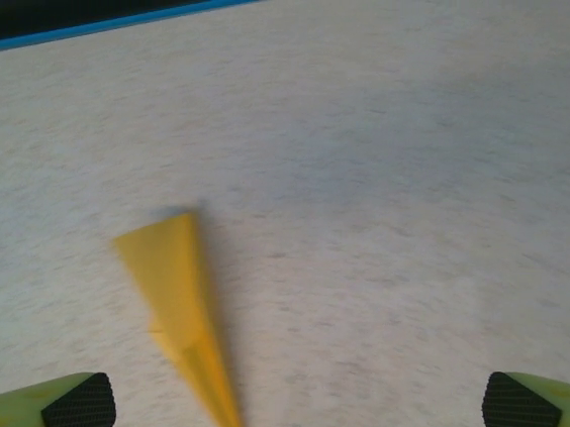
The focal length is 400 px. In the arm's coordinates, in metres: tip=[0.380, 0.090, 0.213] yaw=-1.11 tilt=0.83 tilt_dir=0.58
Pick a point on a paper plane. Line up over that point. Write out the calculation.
Paper plane: at (185, 323)
Spot straight below the gripper: (334, 393)
Error right in the picture ≈ -0.101 m
Error up in the picture ≈ 0.047 m
Picture right, in the arm's axes = (cos(yaw), sin(yaw)) = (cos(-1.11), sin(-1.11)) = (0.445, -0.896)
Picture up, in the arm's axes = (-sin(yaw), cos(yaw)) = (0.896, 0.445)
Move = error right × picture right + error up × picture up = -0.101 × (0.445, -0.896) + 0.047 × (0.896, 0.445) = (-0.003, 0.111) m
New position = tip + move = (0.380, 0.090) + (-0.003, 0.111) = (0.377, 0.201) m
Length of the move = √((-0.003)² + 0.111²) = 0.111 m
Lined up already (within 0.02 m)? 0.111 ≥ 0.02, so no
